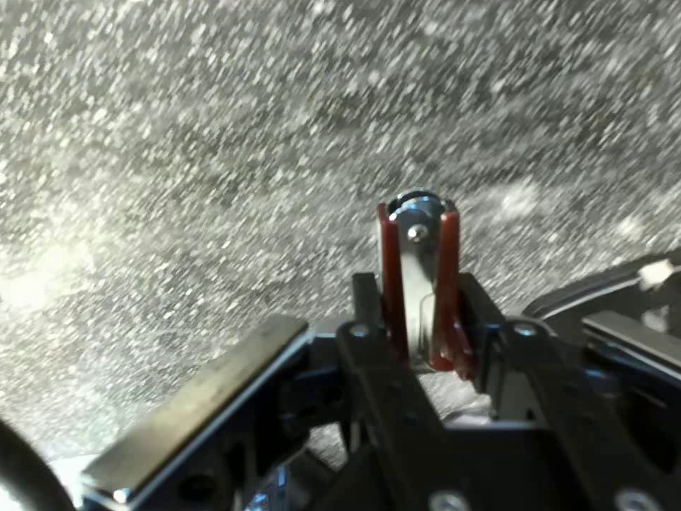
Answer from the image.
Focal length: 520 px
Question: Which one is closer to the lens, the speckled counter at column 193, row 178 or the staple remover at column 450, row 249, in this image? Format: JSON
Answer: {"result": "staple remover"}

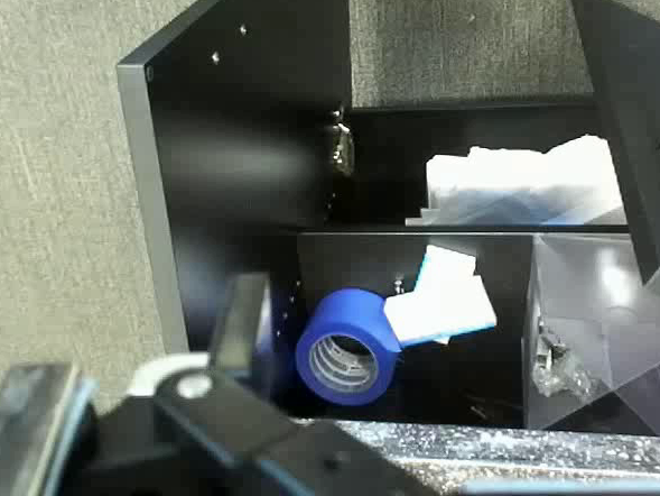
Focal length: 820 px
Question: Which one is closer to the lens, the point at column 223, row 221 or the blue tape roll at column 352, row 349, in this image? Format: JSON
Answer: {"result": "point at column 223, row 221"}

